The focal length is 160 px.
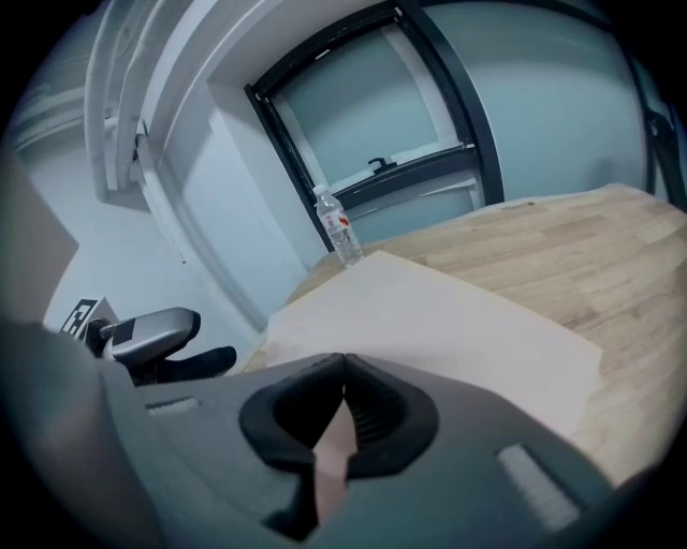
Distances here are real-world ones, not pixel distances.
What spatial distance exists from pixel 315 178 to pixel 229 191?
18.73 inches

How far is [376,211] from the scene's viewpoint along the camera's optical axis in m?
0.86

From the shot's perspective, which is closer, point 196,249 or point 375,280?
point 375,280

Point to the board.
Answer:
[452,321]

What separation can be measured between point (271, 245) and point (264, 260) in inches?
5.37

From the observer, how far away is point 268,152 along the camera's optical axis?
0.68 m

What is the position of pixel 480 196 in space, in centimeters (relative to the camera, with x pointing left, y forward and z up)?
(-67.4, 62.0, 38.6)

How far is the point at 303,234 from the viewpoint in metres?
0.82

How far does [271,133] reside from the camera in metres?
0.67

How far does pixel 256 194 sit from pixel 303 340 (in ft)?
2.31

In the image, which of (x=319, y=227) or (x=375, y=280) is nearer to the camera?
(x=375, y=280)

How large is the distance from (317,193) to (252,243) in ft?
2.15

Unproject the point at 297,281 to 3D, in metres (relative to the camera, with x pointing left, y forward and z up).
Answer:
(0.251, 0.856, -0.038)

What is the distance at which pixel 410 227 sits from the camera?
846mm

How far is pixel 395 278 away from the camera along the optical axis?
0.21 metres

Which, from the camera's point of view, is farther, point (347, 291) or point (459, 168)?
point (459, 168)

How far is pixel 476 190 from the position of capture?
61.5 cm

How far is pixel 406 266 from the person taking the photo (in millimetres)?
224
